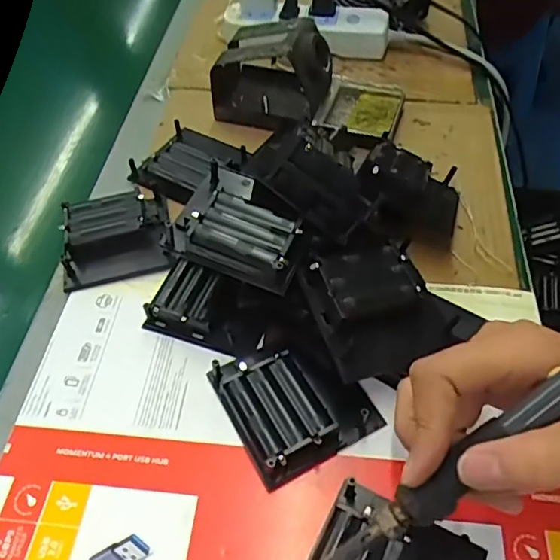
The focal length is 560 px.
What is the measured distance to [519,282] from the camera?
38.4cm

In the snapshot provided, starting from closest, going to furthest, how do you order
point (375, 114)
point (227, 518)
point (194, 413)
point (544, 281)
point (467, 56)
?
point (227, 518) → point (194, 413) → point (375, 114) → point (467, 56) → point (544, 281)

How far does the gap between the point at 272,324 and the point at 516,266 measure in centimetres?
18.0

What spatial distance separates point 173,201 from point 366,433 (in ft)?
0.761

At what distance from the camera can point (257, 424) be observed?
307 millimetres

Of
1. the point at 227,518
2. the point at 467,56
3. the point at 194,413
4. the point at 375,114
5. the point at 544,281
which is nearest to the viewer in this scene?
the point at 227,518

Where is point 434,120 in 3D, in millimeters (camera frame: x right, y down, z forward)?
(139, -143, 499)

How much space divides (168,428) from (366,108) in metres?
0.320

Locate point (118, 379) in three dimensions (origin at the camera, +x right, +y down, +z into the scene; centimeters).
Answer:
(-10.1, 6.2, 34.9)

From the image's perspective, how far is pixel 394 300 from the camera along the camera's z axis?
32.4 centimetres

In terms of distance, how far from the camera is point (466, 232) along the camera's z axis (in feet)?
1.355

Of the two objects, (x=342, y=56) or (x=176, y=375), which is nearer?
(x=176, y=375)

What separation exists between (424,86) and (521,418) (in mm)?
382

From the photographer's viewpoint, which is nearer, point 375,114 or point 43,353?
point 43,353

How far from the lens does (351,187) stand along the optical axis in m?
0.337

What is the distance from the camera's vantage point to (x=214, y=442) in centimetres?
32.0

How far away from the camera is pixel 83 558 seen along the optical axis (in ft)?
0.932

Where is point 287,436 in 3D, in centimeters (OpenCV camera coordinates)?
(0.4, 8.5, 30.3)

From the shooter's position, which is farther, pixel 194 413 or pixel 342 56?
pixel 342 56

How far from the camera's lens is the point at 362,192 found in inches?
13.42

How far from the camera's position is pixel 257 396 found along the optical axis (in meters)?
0.317

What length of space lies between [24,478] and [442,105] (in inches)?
17.55

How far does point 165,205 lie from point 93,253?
6.8cm
